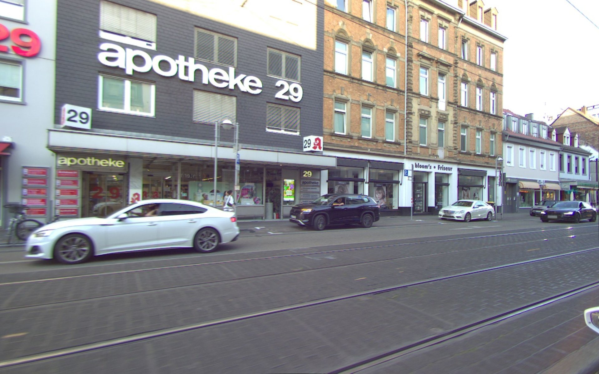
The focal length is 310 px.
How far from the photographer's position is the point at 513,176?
31.3 metres

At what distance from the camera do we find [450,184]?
25700mm

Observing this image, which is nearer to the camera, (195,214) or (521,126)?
(195,214)

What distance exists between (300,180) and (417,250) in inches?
440

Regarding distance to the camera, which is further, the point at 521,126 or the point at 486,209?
the point at 521,126

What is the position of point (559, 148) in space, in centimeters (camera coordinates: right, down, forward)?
(3117, -475, 3711)

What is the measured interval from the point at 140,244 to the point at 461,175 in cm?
2790

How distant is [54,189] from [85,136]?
2797mm

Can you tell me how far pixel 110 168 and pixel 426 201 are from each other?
2156 centimetres

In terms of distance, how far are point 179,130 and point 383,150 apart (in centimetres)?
1357

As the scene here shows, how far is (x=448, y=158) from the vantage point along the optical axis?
82.8 feet

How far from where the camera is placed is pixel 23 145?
12032mm

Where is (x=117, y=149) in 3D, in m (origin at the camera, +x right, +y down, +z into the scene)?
(-7.34, -1.53, 12.25)

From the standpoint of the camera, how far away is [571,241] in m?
9.62

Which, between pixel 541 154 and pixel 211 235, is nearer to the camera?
pixel 211 235

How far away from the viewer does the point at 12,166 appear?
38.9ft

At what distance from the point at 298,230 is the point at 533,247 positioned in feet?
26.2

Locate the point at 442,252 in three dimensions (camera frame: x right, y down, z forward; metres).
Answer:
(3.52, 1.52, 7.68)

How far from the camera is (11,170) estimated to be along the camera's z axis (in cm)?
1186

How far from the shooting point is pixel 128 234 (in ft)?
23.4

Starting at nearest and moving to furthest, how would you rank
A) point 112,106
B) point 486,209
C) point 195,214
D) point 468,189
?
1. point 195,214
2. point 112,106
3. point 486,209
4. point 468,189

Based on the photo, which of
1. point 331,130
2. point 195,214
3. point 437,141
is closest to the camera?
point 195,214

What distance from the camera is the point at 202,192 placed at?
15.8 m
